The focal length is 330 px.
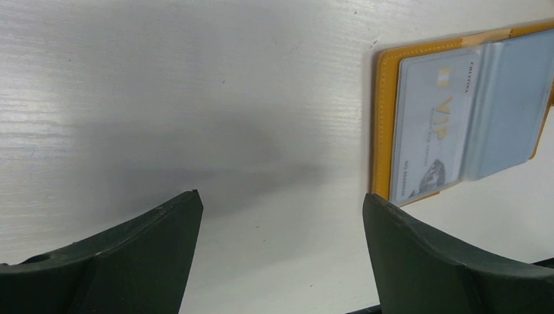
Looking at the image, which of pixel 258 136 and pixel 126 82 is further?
pixel 258 136

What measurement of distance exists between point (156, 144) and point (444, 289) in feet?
0.402

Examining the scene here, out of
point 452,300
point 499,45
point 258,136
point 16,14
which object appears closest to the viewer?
point 452,300

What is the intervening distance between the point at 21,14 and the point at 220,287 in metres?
0.155

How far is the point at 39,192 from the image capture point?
0.446ft

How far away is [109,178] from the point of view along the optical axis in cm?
14.4

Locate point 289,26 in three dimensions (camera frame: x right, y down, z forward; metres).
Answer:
(0.006, -0.058, 0.147)

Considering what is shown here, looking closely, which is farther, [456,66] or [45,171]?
[456,66]

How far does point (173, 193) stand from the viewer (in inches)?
6.19

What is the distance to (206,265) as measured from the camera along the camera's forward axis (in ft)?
0.592

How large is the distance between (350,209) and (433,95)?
8.4 cm

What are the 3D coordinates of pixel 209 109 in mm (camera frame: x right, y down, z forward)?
(-30, -21, 148)

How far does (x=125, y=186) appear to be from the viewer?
148 millimetres

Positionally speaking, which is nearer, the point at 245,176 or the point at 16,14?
the point at 16,14

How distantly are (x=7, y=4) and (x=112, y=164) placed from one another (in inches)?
2.51

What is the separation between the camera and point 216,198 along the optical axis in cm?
16.7

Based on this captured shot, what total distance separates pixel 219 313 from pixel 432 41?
0.201 meters

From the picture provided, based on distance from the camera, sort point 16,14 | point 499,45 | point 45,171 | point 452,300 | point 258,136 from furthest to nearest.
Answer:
point 499,45 → point 258,136 → point 45,171 → point 16,14 → point 452,300

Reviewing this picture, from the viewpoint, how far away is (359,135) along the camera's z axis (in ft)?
0.608

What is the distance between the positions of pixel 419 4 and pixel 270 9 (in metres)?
0.083

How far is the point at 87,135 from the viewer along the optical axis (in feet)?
0.440

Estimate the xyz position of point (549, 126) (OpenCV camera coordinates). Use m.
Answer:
(0.224, -0.025, 0.256)

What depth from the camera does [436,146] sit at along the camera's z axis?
19.9 centimetres
